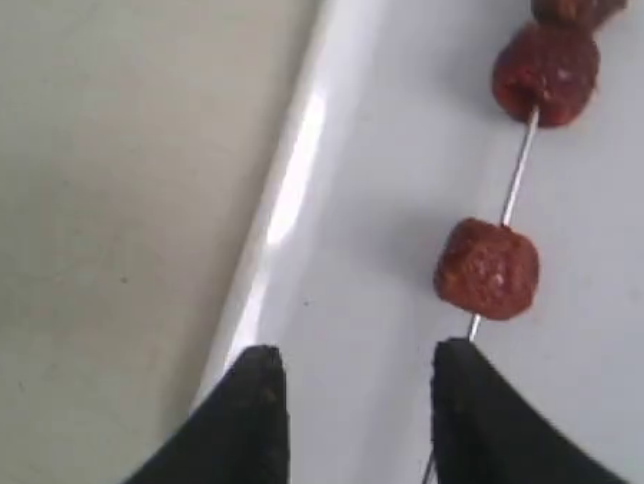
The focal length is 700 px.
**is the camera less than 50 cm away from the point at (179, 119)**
yes

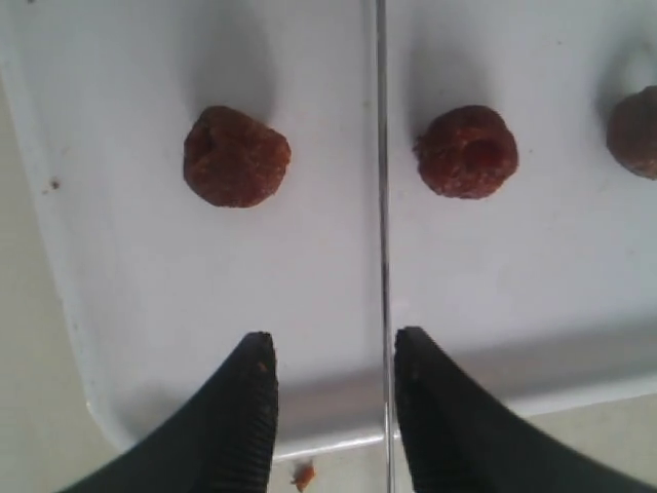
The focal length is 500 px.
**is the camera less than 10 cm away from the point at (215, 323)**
no

